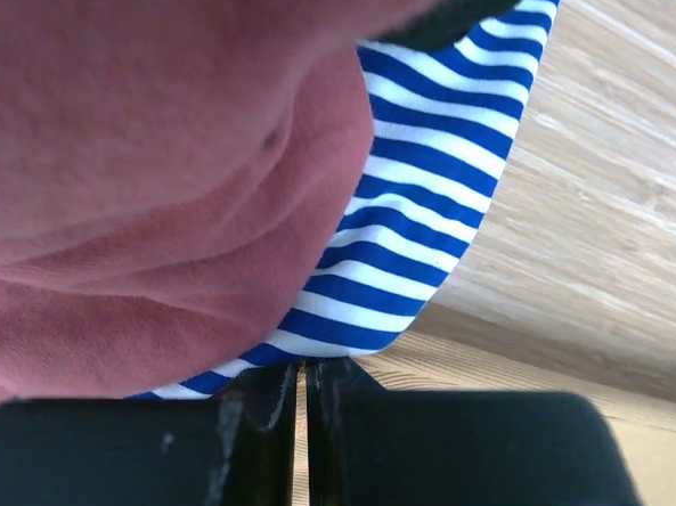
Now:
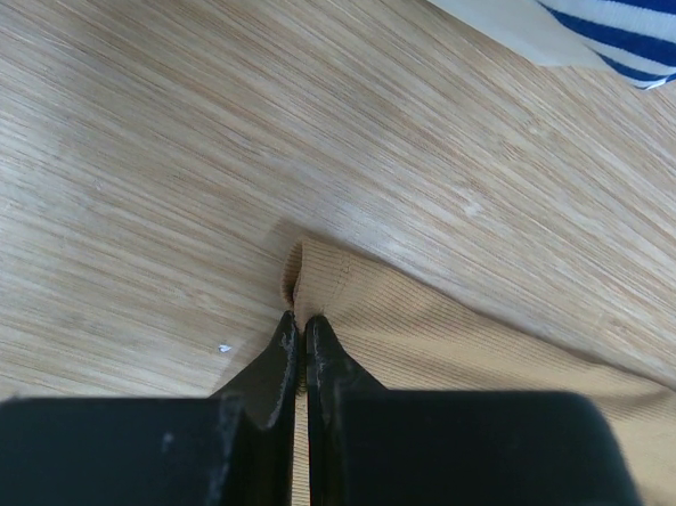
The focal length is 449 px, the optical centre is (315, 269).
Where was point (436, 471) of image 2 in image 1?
on the gripper
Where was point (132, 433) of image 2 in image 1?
on the gripper
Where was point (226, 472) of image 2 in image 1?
on the gripper
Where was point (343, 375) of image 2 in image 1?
on the gripper
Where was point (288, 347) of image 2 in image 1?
on the gripper
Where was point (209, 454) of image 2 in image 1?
on the gripper
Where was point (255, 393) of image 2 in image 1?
on the gripper
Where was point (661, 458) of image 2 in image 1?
out of view
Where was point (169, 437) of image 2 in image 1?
on the gripper
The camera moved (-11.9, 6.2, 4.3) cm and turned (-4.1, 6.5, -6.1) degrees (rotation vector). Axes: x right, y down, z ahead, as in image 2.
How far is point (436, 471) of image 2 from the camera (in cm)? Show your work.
Same point in image 1: it moves with the camera, so can't triangulate
Depth by eye ~ 3.1 cm
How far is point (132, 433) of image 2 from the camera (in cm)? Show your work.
Same point in image 1: it moves with the camera, so can't triangulate
Depth by eye ~ 3.2 cm
